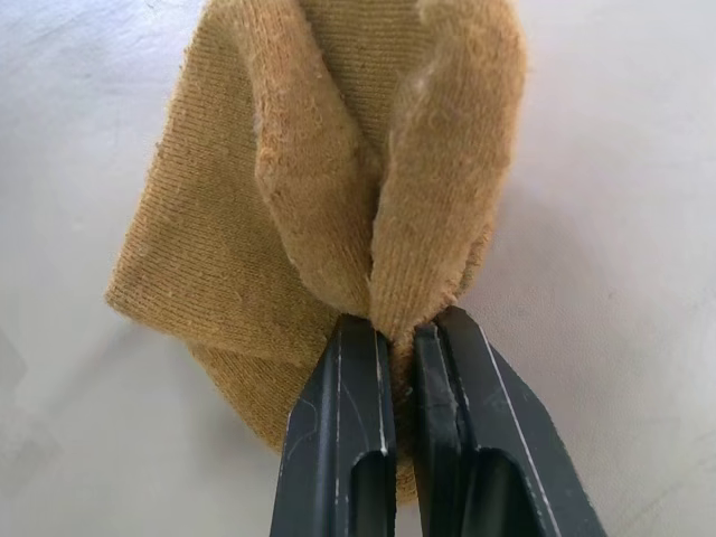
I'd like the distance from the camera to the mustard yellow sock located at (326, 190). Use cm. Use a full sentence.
The distance from the camera to the mustard yellow sock located at (326, 190) is 7.6 centimeters.
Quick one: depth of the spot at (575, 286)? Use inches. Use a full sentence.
Relative to the camera, the spot at (575, 286) sits at a depth of 3.8 inches.
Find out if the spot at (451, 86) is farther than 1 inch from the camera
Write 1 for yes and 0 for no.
1
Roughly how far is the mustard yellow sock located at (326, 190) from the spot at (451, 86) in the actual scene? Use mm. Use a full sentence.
The distance separating the mustard yellow sock located at (326, 190) and the spot at (451, 86) is roughly 27 millimeters.
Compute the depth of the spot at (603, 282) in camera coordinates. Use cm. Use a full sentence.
The camera is separated from the spot at (603, 282) by 9.7 centimeters.
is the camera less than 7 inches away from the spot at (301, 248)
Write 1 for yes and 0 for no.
1
